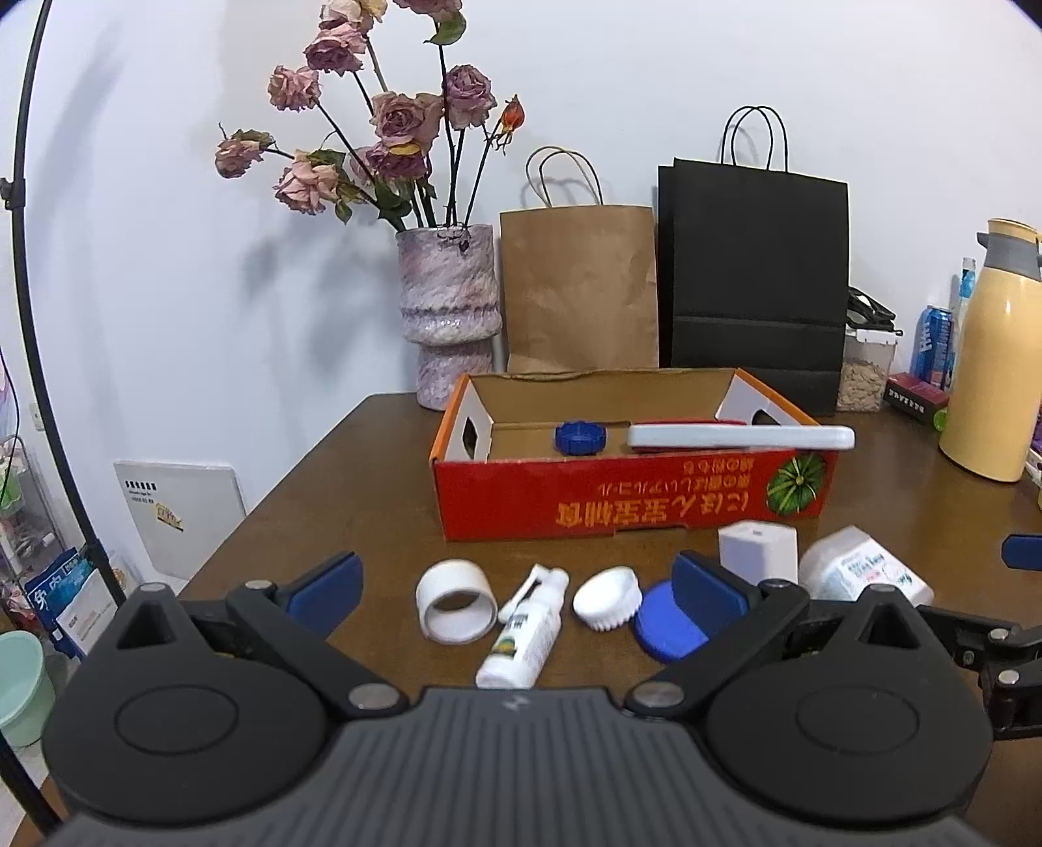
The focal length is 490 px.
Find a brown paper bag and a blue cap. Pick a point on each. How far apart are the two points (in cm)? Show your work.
Brown paper bag: at (580, 287), depth ≈ 60.9 cm
Blue cap: at (580, 437), depth ≈ 49.6 cm
Gap in the image plane ≈ 19.4 cm
Depth gap = 60.9 − 49.6 = 11.3 cm
Distance = √(gap in the image plane² + depth gap²) = √(19.4² + 11.3²) = 22.5 cm
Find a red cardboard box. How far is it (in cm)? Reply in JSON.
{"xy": [613, 499], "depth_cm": 35.0}
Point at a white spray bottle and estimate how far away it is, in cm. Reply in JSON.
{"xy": [521, 636], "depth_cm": 24.0}
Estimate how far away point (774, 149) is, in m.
0.556
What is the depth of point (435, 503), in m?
0.424
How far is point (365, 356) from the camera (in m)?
0.744
